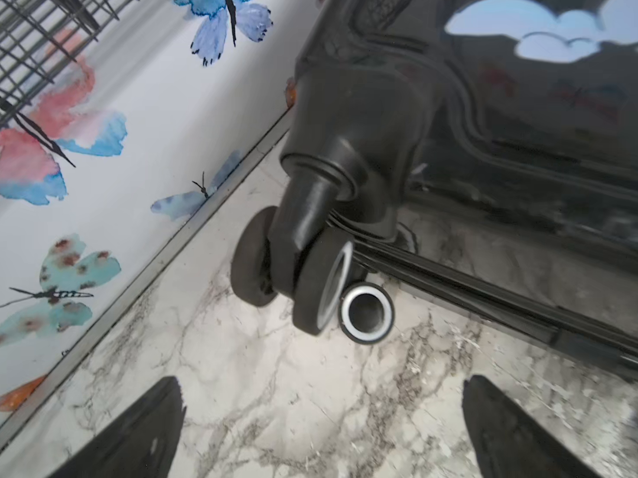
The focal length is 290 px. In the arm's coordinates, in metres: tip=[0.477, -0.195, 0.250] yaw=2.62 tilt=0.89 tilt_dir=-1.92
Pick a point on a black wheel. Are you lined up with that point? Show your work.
Black wheel: pixel (368, 311)
Where the gripper would land if lowered straight down: (361, 365)
Error right in the image: about 0.011 m
Error up in the image: about 0.048 m
Image right, in the arm's axes = (cos(yaw), sin(yaw)) = (cos(2.62), sin(2.62)) = (-0.867, 0.498)
Image up, in the arm's axes = (-sin(yaw), cos(yaw)) = (-0.498, -0.867)
Move = error right * image right + error up * image up = 0.011 * (-0.867, 0.498) + 0.048 * (-0.498, -0.867) = (-0.033, -0.036) m
New position = tip + move = (0.477, -0.195) + (-0.033, -0.036) = (0.444, -0.231) m
Length of the move = sqrt((-0.033)^2 + (-0.036)^2) = 0.049 m
Lined up (within 0.02 m)? 0.049 >= 0.02, so no
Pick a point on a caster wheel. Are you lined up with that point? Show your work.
Caster wheel: pixel (252, 287)
Where the gripper would land if lowered straight down: (361, 365)
Error right in the image: about -0.043 m
Error up in the image: about 0.040 m
Image right, in the arm's axes = (cos(yaw), sin(yaw)) = (cos(2.62), sin(2.62)) = (-0.867, 0.498)
Image up, in the arm's axes = (-sin(yaw), cos(yaw)) = (-0.498, -0.867)
Move = error right * image right + error up * image up = -0.043 * (-0.867, 0.498) + 0.040 * (-0.498, -0.867) = (0.017, -0.056) m
New position = tip + move = (0.477, -0.195) + (0.017, -0.056) = (0.494, -0.251) m
Length of the move = sqrt(0.017^2 + (-0.056)^2) = 0.059 m
Lined up (within 0.02 m)? 0.059 >= 0.02, so no
